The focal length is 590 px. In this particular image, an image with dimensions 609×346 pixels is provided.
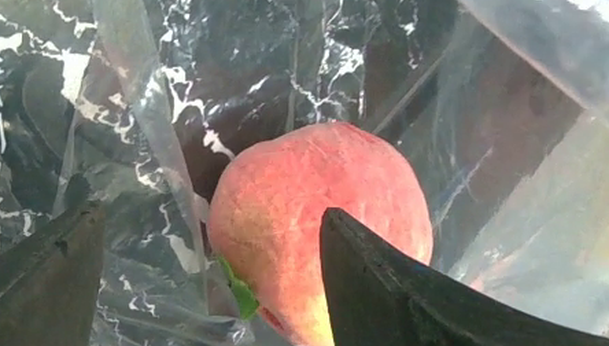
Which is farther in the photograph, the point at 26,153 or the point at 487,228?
the point at 487,228

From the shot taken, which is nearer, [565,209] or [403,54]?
[403,54]

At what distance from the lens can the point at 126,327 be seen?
0.21m

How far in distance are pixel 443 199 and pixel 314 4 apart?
16.2cm

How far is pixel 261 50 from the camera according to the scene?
0.20 metres

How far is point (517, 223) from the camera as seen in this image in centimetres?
42.3

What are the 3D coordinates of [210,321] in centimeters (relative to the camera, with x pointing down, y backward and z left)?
(6.0, -24.1, 3.9)

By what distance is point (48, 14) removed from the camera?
14.6 centimetres

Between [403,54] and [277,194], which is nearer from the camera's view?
[277,194]

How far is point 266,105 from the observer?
21.5 centimetres

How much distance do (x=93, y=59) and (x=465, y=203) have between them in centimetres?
25.2

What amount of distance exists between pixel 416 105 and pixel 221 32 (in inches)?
4.96

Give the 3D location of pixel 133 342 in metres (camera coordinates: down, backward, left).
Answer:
(0.062, -0.213, 0.063)

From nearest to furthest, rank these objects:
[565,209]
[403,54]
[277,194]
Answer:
[277,194] < [403,54] < [565,209]

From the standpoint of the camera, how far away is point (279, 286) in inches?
7.01

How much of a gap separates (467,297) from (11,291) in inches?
2.70

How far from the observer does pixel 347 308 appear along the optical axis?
121mm

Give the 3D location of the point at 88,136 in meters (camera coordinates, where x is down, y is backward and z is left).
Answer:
(-0.011, -0.168, 0.064)

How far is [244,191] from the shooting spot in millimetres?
182

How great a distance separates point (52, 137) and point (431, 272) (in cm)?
11.0

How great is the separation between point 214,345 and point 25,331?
17.0cm

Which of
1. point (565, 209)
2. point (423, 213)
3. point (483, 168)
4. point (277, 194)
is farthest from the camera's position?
point (565, 209)

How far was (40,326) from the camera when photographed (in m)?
0.09
